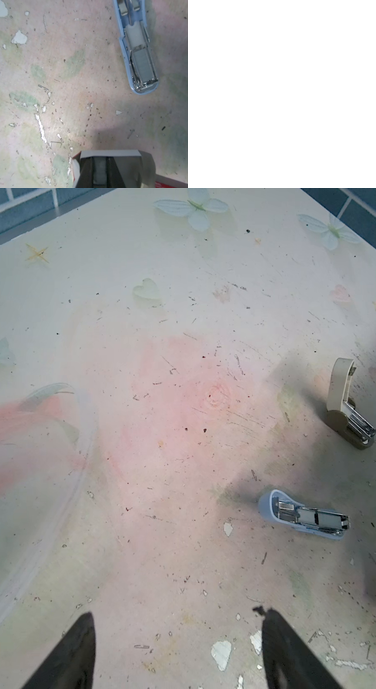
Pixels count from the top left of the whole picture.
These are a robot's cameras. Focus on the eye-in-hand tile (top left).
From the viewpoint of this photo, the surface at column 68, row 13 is 11 centimeters away.
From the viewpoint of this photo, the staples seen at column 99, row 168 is 8 centimeters away.
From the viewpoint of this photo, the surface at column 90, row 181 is 6 centimeters away.
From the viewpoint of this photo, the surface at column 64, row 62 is 12 centimeters away.
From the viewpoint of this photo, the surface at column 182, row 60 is 11 centimeters away.
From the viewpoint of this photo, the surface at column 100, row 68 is 11 centimeters away.
